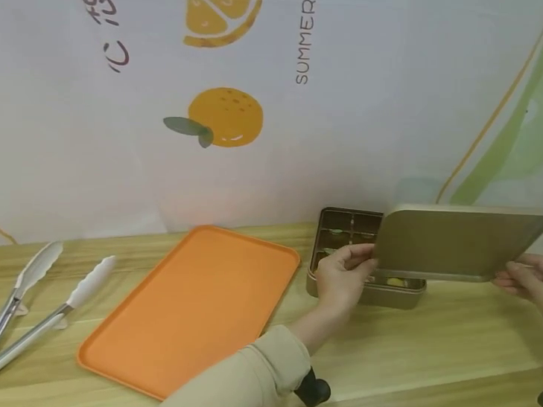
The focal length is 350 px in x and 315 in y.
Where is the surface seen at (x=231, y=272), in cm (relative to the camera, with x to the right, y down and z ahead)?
(-6.4, 12.6, 58.6)

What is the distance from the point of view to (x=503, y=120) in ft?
1.682

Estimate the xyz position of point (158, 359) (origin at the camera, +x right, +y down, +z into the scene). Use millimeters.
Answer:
(-143, 223, 471)

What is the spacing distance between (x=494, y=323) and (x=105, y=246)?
2.170 feet

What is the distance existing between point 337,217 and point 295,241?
9.1 cm

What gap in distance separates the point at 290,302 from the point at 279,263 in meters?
0.081

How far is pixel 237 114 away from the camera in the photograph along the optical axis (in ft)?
1.555

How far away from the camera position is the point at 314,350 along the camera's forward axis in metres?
0.369

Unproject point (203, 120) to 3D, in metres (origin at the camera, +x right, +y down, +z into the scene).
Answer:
(-0.087, -0.121, 0.473)

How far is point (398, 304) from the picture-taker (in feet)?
1.771

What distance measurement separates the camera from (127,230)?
65.6cm

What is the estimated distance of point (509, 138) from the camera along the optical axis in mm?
545

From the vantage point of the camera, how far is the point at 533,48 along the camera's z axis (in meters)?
0.427

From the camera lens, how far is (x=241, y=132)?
497 mm

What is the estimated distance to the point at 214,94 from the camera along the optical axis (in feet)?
1.474

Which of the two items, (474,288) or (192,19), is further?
(474,288)

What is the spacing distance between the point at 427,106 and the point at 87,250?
640mm

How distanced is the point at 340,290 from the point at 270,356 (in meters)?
0.115

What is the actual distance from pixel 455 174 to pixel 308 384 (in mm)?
463
